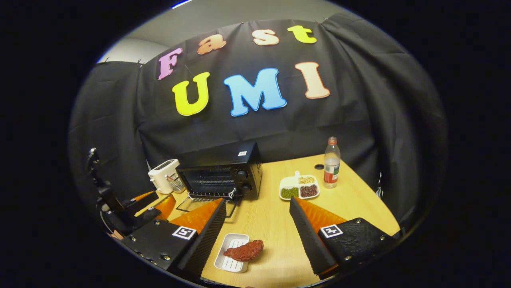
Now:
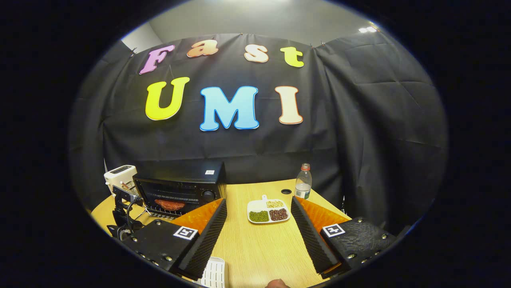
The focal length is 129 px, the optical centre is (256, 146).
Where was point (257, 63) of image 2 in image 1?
[270, 46]
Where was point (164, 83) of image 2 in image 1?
[187, 82]
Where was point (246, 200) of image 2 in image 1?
[280, 177]
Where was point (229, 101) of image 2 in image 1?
[252, 85]
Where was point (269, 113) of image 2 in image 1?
[294, 90]
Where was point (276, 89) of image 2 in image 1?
[296, 66]
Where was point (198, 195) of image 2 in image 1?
[233, 176]
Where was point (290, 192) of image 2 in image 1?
[323, 167]
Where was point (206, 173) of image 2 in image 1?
[239, 154]
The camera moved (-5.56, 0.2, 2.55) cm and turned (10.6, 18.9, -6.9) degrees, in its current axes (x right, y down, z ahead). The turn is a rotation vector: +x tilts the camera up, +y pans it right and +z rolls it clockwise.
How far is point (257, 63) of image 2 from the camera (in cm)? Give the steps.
Same point in image 1: (270, 46)
Lens distortion: too large to triangulate
Depth ≈ 69.0 cm
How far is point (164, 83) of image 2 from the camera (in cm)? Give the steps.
Same point in image 1: (187, 82)
Lens distortion: too large to triangulate
Depth ≈ 57.8 cm
